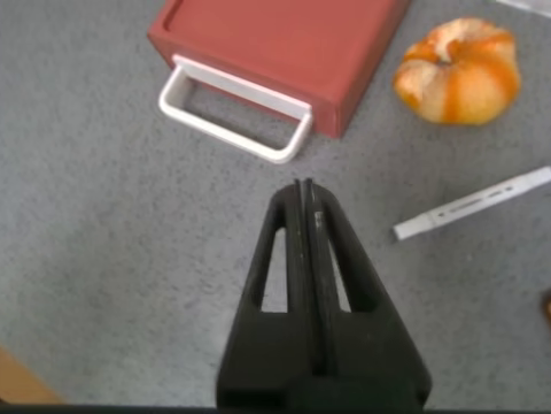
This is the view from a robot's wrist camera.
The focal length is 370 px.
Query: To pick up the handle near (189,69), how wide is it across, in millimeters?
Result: Best guess: 57 millimeters.
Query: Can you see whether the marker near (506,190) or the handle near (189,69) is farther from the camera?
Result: The handle, by depth.
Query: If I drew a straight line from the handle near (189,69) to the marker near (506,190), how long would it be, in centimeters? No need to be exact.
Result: It's about 31 centimeters.
